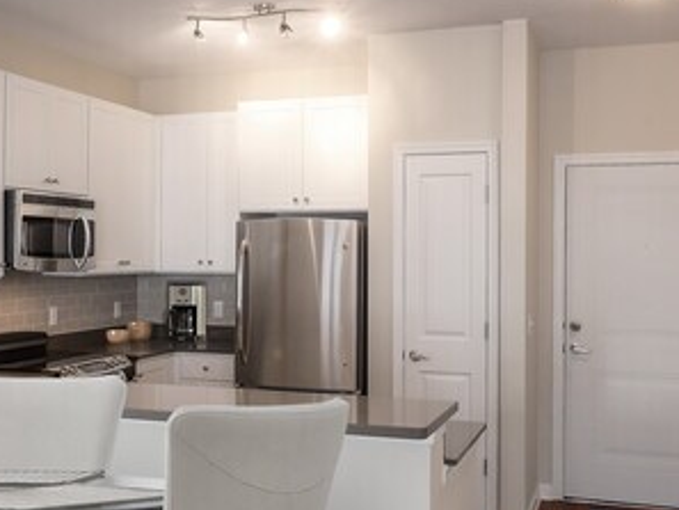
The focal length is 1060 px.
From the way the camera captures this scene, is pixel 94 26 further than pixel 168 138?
No

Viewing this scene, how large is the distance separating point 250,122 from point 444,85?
1.14m

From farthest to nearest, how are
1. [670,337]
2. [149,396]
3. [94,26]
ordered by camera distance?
1. [670,337]
2. [94,26]
3. [149,396]

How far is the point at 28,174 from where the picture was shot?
4.88 meters

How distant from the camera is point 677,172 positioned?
19.7 ft

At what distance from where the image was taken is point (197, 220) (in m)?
6.16

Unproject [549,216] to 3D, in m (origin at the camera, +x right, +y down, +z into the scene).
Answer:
(1.15, -0.22, 6.14)

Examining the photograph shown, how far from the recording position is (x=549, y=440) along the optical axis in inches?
242

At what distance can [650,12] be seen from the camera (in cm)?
519

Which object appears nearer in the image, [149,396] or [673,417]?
[149,396]

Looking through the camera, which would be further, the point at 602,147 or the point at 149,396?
the point at 602,147

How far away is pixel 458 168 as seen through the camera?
548 centimetres

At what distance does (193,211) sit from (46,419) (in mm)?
3594

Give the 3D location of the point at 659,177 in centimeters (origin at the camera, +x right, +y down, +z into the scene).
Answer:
(171, -42, 603)

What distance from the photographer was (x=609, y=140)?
19.8ft

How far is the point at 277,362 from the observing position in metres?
5.51

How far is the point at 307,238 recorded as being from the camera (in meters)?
5.52

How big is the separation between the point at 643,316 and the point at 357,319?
1.62 m

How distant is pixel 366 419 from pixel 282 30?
277 centimetres

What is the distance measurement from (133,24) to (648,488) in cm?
371

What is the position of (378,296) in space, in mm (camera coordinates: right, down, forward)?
(193, 214, 5631)

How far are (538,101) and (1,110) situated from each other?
2.97 meters

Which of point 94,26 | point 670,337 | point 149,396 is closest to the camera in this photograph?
point 149,396
